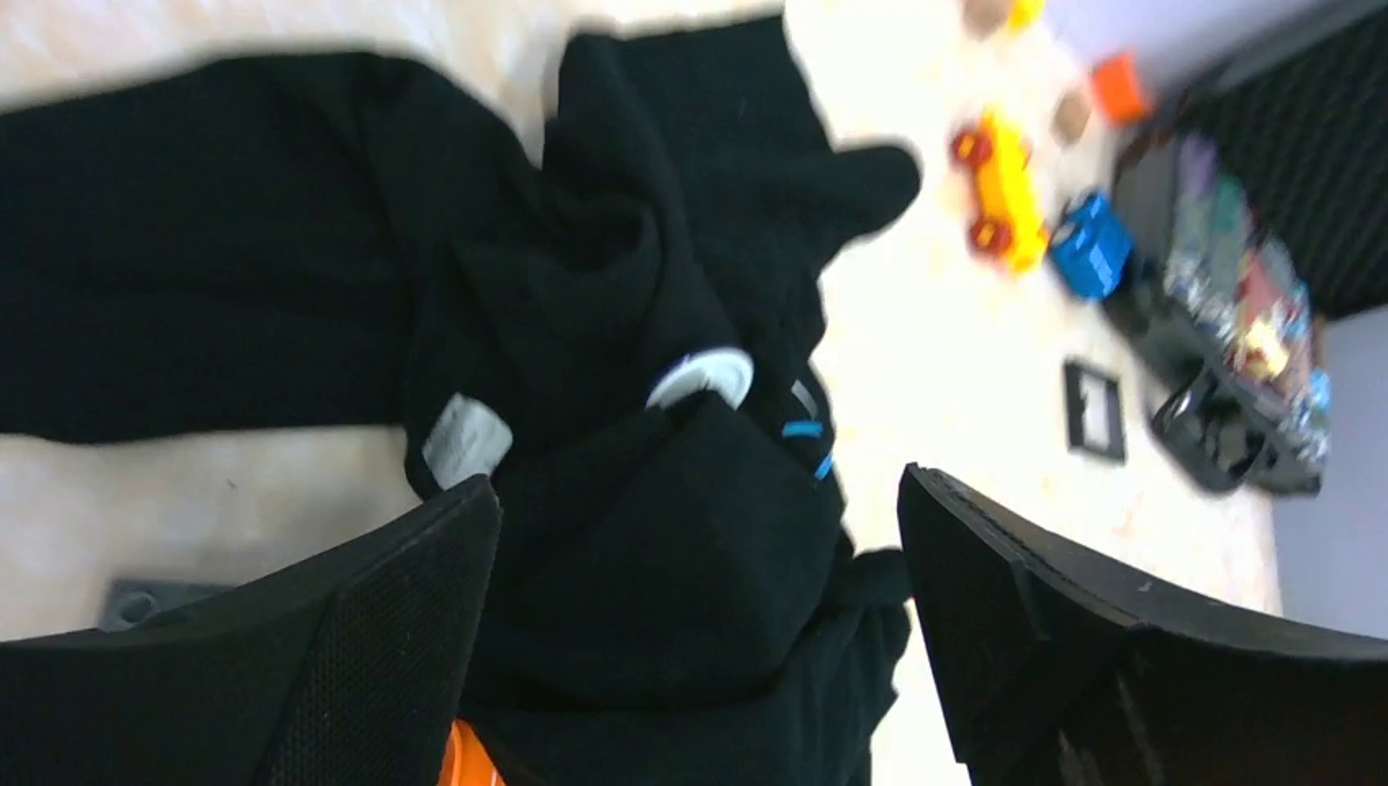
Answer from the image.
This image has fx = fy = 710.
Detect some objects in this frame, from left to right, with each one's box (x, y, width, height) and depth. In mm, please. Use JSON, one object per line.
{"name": "black cloth", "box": [0, 18, 920, 768], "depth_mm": 196}
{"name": "white round object", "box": [647, 347, 108, 62], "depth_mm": 234}
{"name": "yellow toy car", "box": [951, 110, 98, 163], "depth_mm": 475}
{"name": "blue object", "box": [1049, 190, 85, 110], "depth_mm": 526}
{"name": "brown round object", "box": [1052, 88, 40, 58], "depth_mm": 604}
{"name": "orange plastic object", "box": [1090, 52, 62, 71], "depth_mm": 654}
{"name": "black storage bin", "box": [1103, 134, 224, 361], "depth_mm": 627}

